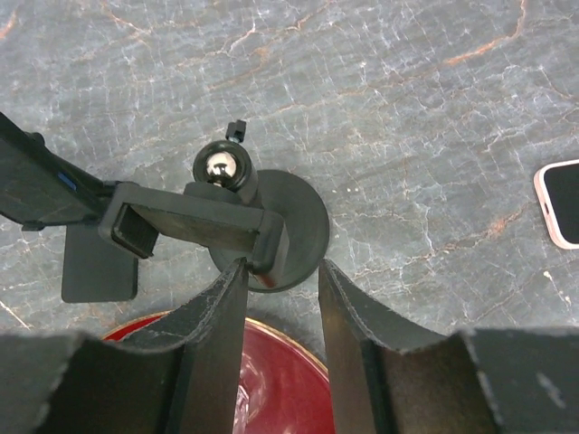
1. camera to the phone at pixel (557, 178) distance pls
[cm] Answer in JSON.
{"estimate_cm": 30.6}
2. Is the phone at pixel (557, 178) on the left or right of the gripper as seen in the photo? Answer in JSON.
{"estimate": "right"}
